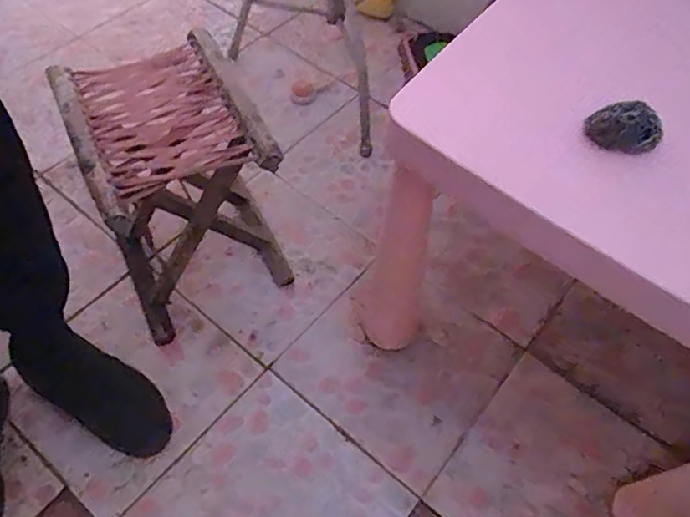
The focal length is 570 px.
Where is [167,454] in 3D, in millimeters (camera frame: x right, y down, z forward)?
(-251, 278, 817)

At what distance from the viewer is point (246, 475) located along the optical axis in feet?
2.65

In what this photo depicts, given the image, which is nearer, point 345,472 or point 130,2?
point 345,472

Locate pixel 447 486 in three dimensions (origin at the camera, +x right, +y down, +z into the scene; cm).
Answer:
(14.7, 32.6, 81.5)

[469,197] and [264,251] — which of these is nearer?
[469,197]

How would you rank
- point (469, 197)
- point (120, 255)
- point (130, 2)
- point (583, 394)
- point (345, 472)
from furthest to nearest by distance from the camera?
point (130, 2)
point (120, 255)
point (583, 394)
point (345, 472)
point (469, 197)

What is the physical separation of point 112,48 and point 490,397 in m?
1.14

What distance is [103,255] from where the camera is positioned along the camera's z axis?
1006 mm

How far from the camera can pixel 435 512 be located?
796 mm

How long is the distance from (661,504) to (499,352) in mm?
303

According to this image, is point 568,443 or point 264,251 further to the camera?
point 264,251

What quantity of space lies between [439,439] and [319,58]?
89.1 centimetres

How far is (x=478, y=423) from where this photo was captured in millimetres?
867

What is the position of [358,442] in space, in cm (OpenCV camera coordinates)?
(2.0, 27.0, 84.0)

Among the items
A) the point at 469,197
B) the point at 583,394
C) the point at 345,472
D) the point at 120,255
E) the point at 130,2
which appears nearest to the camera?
the point at 469,197

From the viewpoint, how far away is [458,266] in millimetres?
1014

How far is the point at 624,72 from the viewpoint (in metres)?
0.85

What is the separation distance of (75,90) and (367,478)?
66.7 centimetres

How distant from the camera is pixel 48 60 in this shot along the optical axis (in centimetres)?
131.4

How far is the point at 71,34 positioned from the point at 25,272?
907mm

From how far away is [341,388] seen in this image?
0.88 metres

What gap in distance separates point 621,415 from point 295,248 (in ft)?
1.95

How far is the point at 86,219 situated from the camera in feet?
3.42
